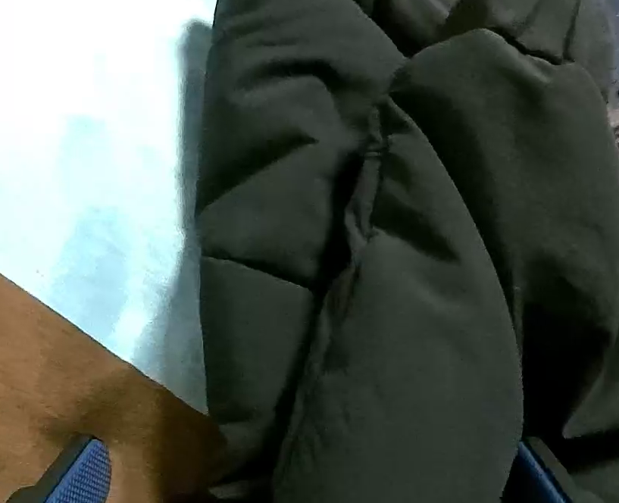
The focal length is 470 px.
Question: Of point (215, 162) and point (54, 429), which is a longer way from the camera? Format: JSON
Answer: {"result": "point (215, 162)"}

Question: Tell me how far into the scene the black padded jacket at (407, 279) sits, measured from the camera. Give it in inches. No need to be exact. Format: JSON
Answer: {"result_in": 4}

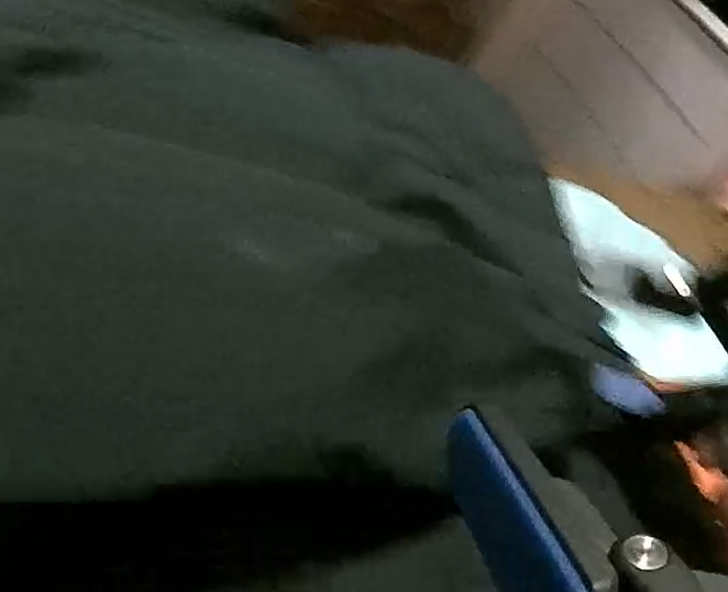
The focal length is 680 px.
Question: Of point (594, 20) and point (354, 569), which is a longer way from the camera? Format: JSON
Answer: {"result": "point (594, 20)"}

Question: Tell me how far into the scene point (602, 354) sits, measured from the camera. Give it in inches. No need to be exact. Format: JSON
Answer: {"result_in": 14}

